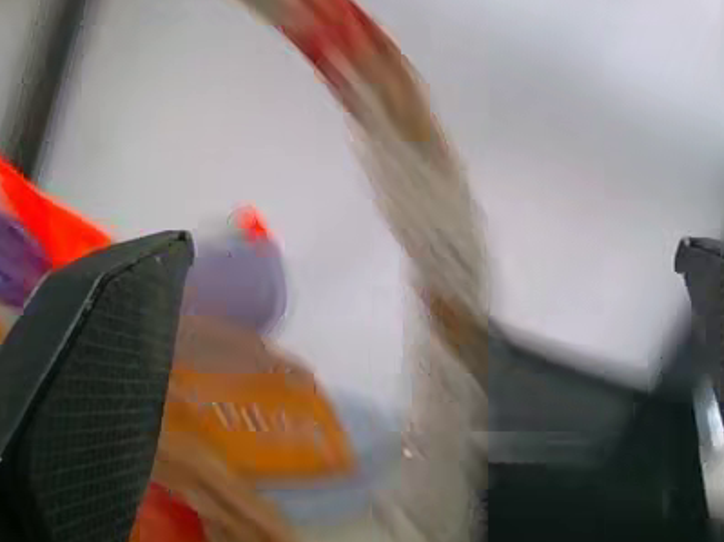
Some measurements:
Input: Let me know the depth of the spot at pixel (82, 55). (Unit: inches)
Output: roughly 29.8in
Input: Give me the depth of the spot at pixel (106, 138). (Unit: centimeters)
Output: roughly 79.3cm
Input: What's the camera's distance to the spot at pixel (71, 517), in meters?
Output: roughly 0.069m
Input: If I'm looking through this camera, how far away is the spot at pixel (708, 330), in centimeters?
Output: roughly 9.9cm
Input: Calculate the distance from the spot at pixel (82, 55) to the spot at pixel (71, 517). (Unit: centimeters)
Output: roughly 78.4cm
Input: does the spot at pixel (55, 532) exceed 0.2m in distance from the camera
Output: no
